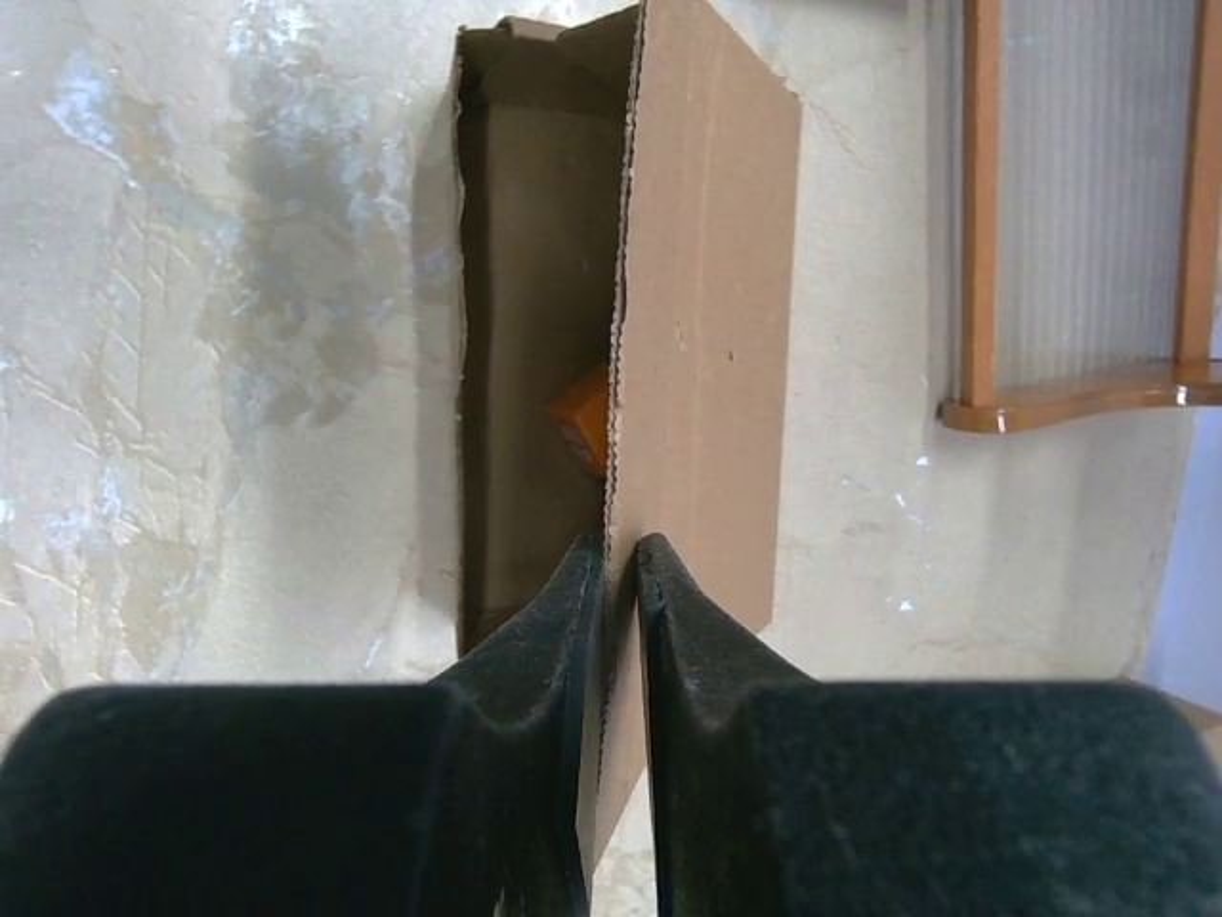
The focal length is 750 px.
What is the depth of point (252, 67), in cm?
21.0
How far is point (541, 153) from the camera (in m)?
0.247
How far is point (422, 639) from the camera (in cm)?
26.0
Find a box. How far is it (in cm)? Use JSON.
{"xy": [663, 161], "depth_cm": 15.3}
